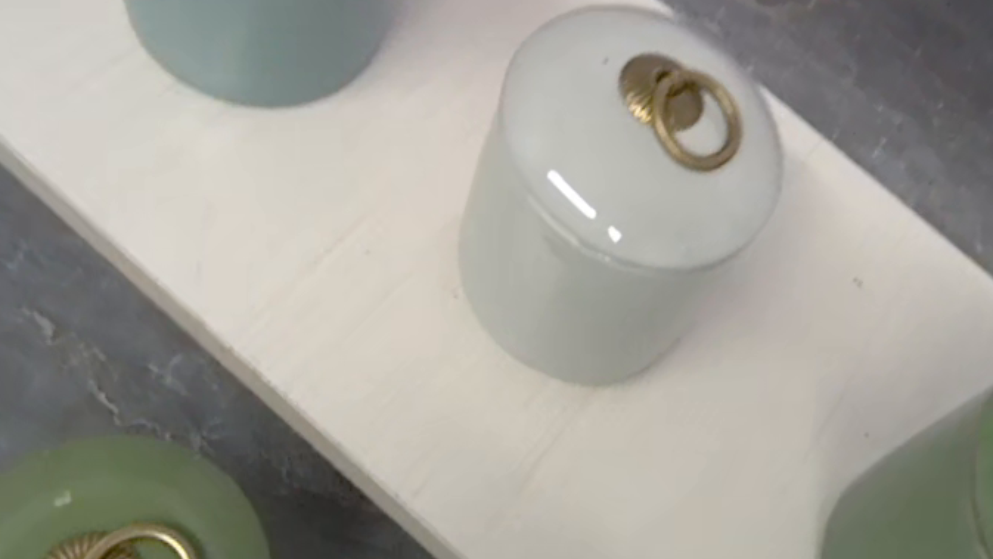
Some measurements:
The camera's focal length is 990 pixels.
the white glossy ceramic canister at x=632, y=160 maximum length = 97 mm
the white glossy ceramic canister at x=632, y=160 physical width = 64 mm
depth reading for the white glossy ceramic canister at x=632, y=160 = 234 mm
